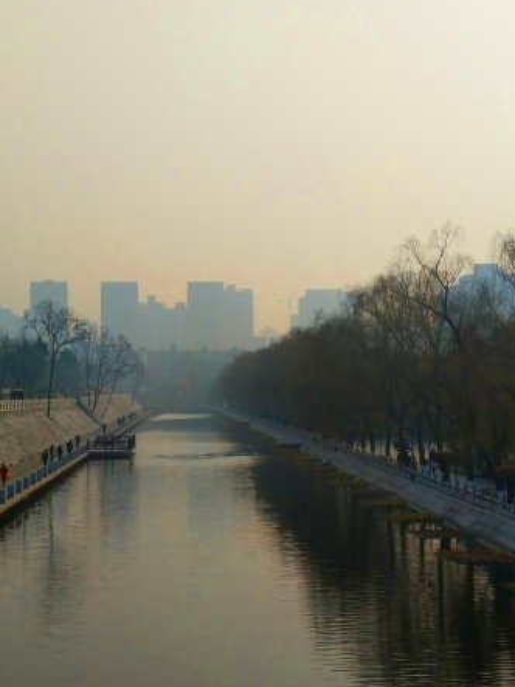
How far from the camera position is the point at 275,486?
70.3m

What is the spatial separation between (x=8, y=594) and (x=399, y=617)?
32.5 feet

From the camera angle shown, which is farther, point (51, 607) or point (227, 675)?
point (51, 607)

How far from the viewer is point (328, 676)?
24831 mm

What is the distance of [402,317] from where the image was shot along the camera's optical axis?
239 feet

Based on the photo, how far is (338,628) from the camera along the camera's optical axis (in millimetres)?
30029

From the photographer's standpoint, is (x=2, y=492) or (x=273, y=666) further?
(x=2, y=492)

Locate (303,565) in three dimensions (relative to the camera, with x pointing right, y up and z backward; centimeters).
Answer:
(137, -667, -4046)

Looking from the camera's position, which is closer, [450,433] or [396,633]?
[396,633]

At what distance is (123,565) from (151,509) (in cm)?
1754

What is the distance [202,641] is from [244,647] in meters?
1.09

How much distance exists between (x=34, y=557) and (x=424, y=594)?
1271 centimetres

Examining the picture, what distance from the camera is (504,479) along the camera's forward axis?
177ft

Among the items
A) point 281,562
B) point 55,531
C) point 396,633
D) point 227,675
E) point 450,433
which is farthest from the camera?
point 450,433

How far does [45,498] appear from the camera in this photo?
62.2 meters

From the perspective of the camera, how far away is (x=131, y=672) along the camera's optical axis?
979 inches

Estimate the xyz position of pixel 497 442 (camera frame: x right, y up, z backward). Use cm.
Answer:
(999, -416, -5668)

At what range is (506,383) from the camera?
5082 centimetres

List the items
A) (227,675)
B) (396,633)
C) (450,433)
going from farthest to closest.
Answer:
(450,433) → (396,633) → (227,675)

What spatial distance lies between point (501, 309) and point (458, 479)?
49.2 feet

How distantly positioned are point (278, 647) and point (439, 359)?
37.7m

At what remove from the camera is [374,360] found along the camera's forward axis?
254 ft

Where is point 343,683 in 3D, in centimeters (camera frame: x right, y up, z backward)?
(155, -614, -2437)
